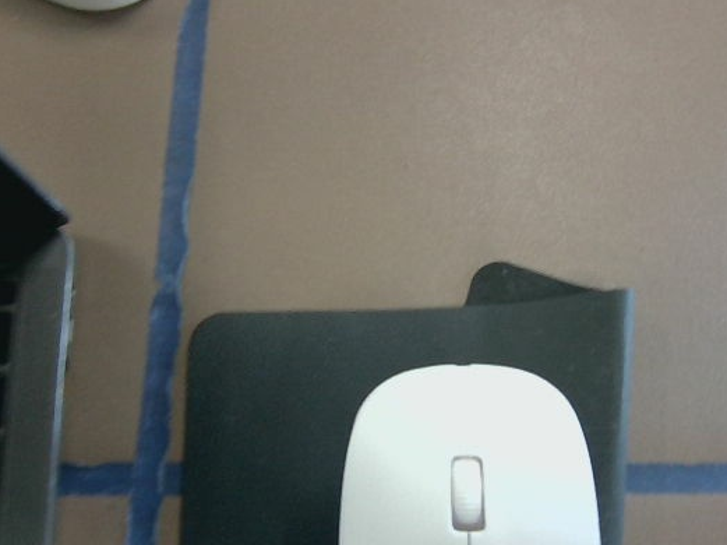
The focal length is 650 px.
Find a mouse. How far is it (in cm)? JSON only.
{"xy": [470, 520], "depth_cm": 14.6}
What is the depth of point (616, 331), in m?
0.222
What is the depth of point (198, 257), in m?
0.218
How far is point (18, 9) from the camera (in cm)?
23.2
